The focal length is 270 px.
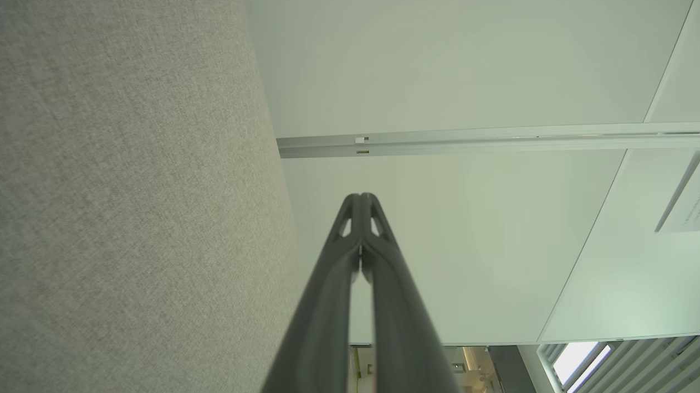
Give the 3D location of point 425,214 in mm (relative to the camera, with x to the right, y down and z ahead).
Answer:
(219, 54, 789)

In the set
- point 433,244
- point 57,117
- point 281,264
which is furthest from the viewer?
point 433,244

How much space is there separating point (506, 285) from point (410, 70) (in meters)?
0.776

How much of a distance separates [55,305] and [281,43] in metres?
0.591

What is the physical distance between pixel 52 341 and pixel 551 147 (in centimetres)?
82.5

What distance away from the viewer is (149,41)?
0.165 metres

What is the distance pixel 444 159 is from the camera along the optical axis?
692 millimetres

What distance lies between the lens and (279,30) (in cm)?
55.7

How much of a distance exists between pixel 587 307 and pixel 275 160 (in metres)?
1.216

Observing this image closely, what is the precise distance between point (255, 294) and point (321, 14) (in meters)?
0.527

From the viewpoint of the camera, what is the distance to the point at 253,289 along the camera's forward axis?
11.82 inches

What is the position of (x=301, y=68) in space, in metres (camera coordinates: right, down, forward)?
(-0.107, -0.284, 0.597)

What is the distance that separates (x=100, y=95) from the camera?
13.5cm

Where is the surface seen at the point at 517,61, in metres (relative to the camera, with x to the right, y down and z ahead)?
(0.348, -0.280, 0.546)

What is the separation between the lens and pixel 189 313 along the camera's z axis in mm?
199

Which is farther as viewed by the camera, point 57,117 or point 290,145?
point 290,145

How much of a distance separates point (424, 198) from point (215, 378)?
639 mm

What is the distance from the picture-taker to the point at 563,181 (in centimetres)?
70.7

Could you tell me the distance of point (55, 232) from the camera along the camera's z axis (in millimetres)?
115

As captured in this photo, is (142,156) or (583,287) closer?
(142,156)

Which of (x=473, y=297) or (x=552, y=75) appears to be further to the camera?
(x=473, y=297)

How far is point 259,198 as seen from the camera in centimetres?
32.2

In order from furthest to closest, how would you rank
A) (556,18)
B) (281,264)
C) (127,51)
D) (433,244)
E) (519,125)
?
(433,244) → (519,125) → (556,18) → (281,264) → (127,51)
